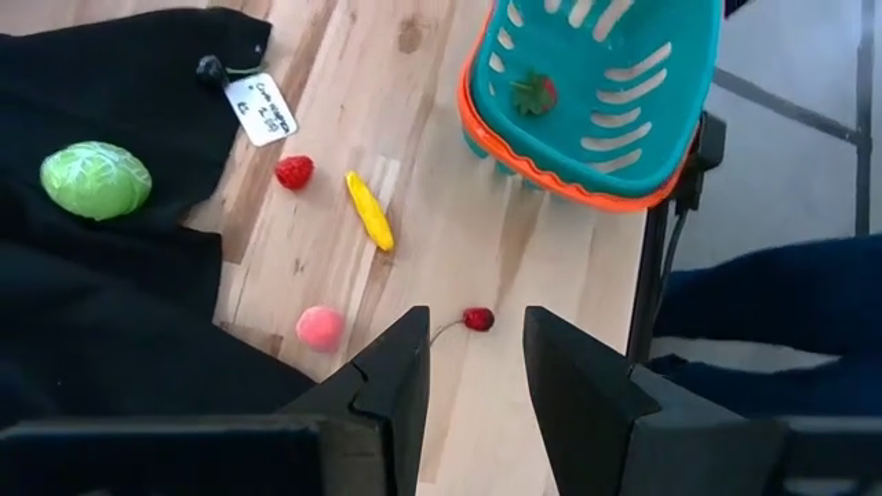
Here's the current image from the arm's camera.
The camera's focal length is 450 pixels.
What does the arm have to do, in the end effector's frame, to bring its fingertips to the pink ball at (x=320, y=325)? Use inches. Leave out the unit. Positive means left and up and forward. (+3.7, -3.8, +6.8)
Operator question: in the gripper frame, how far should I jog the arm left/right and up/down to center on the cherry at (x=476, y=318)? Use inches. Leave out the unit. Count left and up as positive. (-0.5, -4.3)
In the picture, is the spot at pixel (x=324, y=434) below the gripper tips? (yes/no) yes
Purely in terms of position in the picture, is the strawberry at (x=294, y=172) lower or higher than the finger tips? higher
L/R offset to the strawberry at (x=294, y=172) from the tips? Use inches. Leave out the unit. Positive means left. +4.6
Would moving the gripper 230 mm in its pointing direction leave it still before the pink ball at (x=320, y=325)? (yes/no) no
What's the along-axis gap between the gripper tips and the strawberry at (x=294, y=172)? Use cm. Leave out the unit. 22.2
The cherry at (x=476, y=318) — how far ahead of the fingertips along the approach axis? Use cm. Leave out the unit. 20.8
